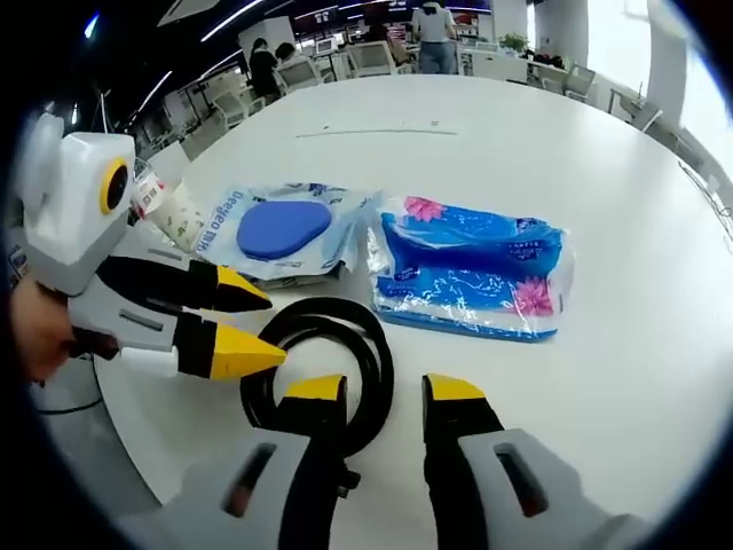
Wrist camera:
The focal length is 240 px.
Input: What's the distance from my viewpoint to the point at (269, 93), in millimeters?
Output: The depth is 2381 millimeters.
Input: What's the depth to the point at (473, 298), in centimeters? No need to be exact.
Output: Depth: 15 centimeters.
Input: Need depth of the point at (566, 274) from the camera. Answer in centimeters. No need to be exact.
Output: Close to 13 centimeters.
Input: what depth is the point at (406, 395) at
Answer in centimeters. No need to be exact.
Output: Estimated at 13 centimeters.
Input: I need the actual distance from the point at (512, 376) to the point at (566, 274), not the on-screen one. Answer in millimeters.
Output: approx 76 millimeters
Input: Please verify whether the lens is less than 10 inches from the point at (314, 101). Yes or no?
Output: No
